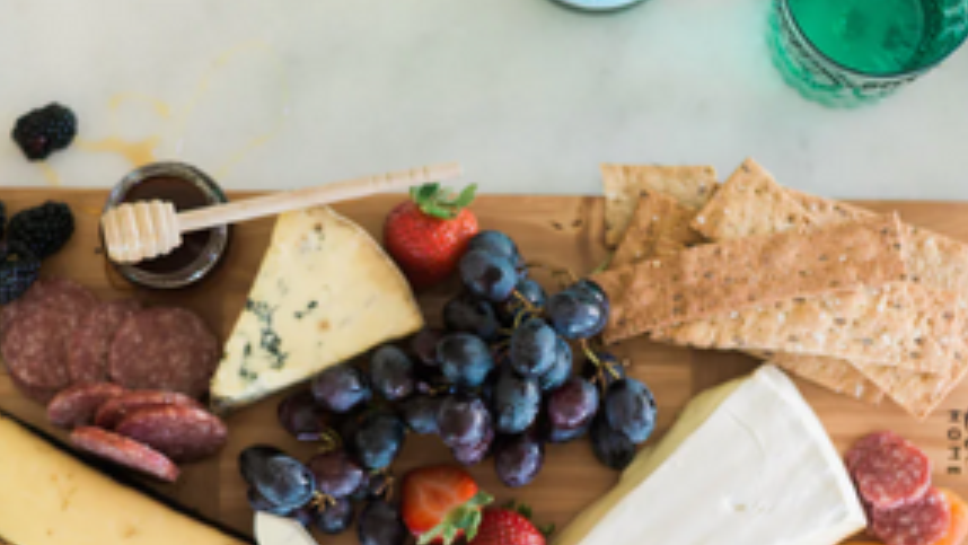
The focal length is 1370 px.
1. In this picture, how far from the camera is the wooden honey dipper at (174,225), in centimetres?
52.2 centimetres
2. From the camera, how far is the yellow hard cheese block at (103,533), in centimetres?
54.6 centimetres
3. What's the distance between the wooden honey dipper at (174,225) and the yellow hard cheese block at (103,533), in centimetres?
12.7 centimetres
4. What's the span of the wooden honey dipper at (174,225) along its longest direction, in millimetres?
135 millimetres
